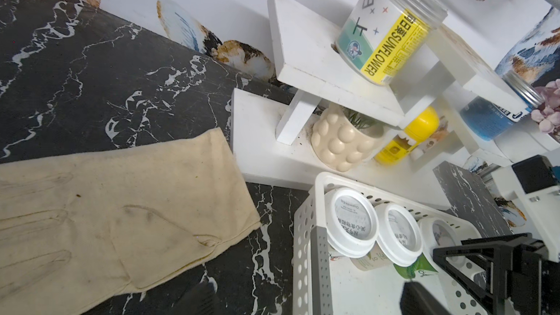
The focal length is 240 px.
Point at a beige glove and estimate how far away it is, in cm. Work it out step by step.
Location: (85, 223)
Opposite edges: (53, 157), (117, 294)
Size in the image = √((117 − 53)² + (294 − 157)²) = 151 px
Physical size ≈ 12.5 cm
Depth = focal length × physical size ÷ size in the image = 240 × 12.5 ÷ 151 = 19.9 cm
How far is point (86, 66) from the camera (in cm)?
28.4
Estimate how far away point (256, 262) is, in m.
0.26
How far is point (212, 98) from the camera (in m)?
0.36
